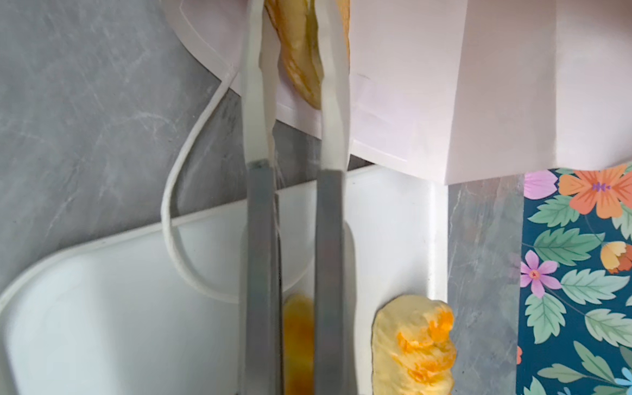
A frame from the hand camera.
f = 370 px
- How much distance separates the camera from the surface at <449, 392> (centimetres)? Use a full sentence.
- Along the camera's viewing axis, the surface at <449, 392> is 27.4 cm out.
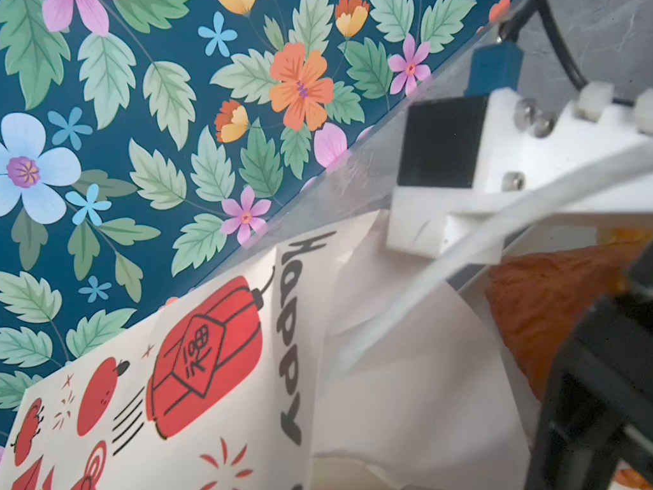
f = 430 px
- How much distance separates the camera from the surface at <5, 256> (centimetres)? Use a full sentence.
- Along the camera's viewing axis, the surface at <5, 256> is 37.5 cm out.
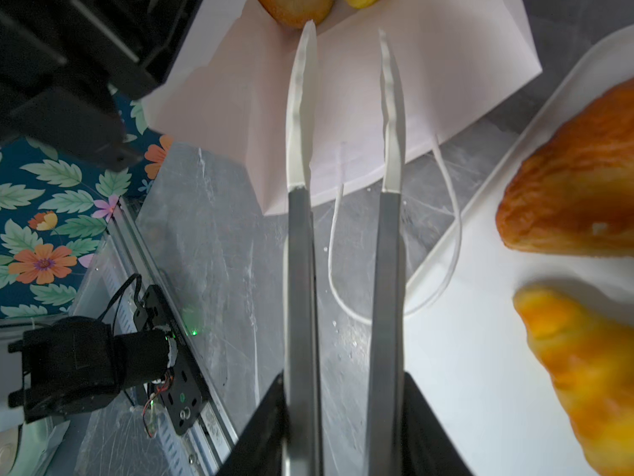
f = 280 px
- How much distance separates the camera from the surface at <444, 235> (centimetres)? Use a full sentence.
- Along the camera's viewing axis, the surface at <444, 235> is 22.3 cm out.
